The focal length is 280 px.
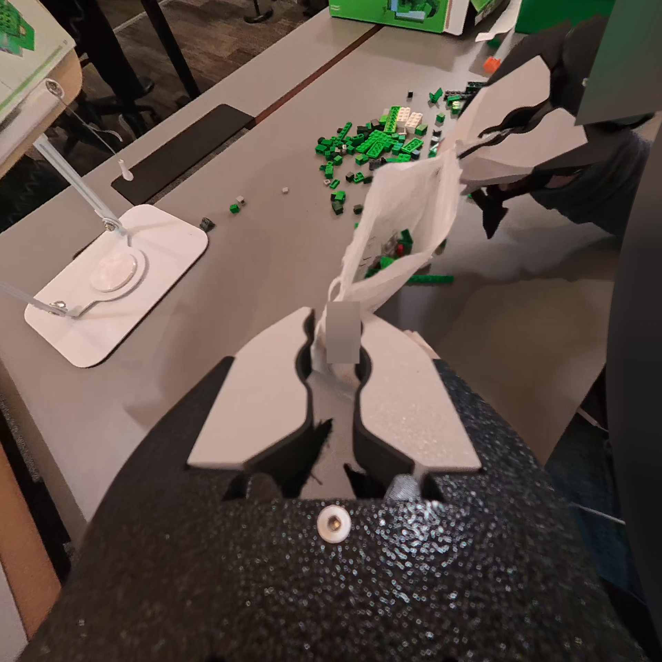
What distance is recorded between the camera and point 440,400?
0.260 ft

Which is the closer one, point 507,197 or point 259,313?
point 507,197

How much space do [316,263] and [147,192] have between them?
0.324 metres

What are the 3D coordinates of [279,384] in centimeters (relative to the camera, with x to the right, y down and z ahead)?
(-1.6, 1.6, 8.4)

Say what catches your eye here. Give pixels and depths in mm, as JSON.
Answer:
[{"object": "green box", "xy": [394, 10], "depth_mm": 527}, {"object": "grey table", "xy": [250, 268], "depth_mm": 355}, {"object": "white paper bag", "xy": [404, 200], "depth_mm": 134}, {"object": "long green plate", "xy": [430, 278], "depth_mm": 307}]

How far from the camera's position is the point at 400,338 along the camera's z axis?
0.105 metres

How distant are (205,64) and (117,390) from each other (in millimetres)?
2852

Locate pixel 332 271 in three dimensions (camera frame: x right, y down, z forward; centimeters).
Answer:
(0.2, -7.2, 33.6)

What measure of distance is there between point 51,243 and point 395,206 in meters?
0.550

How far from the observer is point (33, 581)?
8.39 inches

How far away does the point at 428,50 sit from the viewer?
0.499m

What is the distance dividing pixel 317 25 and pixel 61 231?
2.147 ft

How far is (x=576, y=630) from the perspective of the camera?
3.9cm

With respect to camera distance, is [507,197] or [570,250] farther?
[570,250]

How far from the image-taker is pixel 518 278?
0.300 meters

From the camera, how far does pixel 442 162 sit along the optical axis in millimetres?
140

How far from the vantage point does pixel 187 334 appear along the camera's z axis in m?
0.327

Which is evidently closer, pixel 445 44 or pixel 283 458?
pixel 283 458
